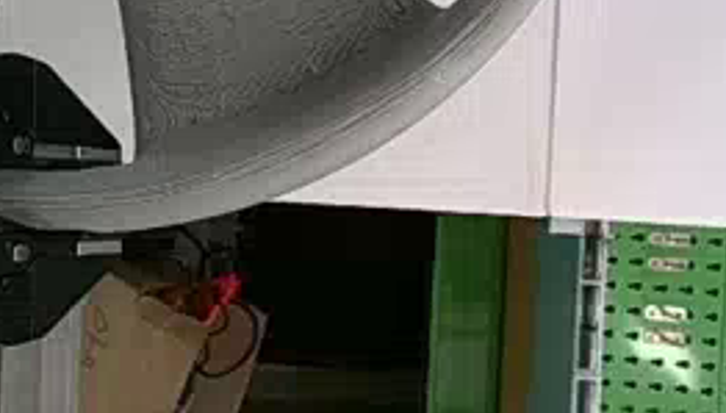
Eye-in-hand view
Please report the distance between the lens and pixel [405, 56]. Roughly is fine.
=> 13 cm
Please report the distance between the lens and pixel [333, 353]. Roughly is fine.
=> 130 cm
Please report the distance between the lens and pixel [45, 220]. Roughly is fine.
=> 12 cm
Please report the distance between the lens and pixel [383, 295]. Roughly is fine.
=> 128 cm
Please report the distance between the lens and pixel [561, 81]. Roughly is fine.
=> 37 cm
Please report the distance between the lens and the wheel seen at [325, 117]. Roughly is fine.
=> 13 cm
